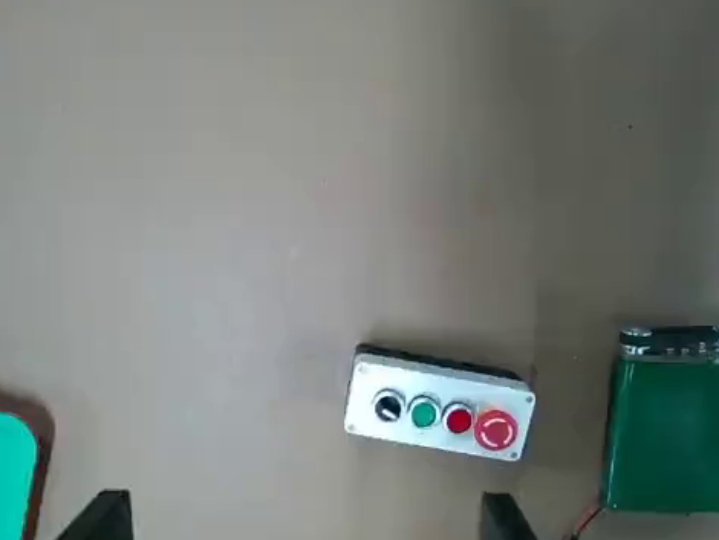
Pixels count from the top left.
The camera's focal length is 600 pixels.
Give me the fingertip distance to the round red button seen at [497, 427].
16.2 inches away.
In order to align with the control box seen at [409, 400], should the arm translate left or right?
Going by the photo, right.
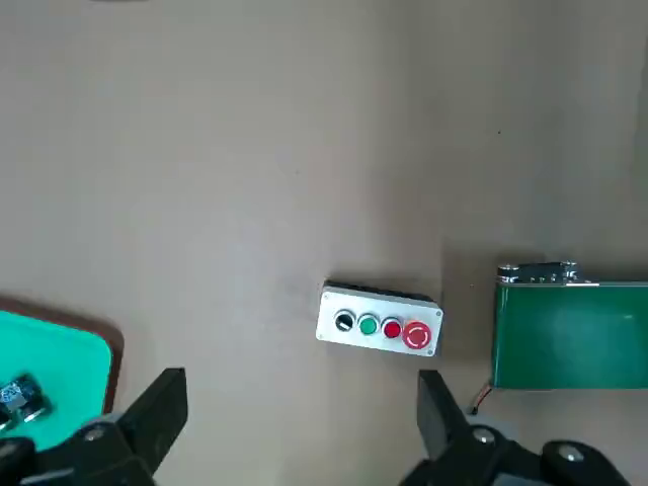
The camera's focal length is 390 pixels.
Give me the fingertip distance to the control box seen at [358, 316].
15.5 inches away.
In order to align with the round red button seen at [417, 334], should the arm translate left or right?
Going by the photo, right.
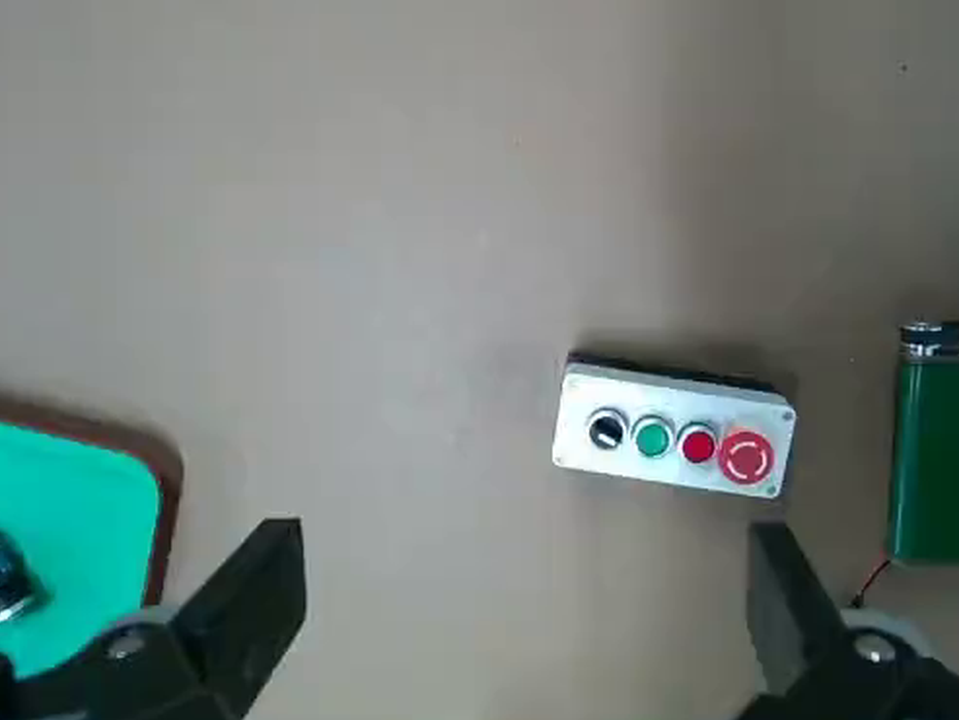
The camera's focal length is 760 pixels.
Give me the fingertip distance to the round red button seen at [747, 454].
15.8 inches away.
In order to align with the control box seen at [695, 432], should the arm translate left or right?
Going by the photo, right.
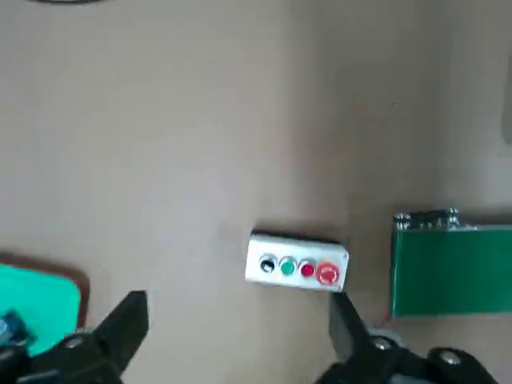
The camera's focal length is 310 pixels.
Give me the fingertip distance to the round red button seen at [328, 271].
14.9 inches away.
In order to align with the control box seen at [280, 260], should the arm translate left or right?
Going by the photo, right.
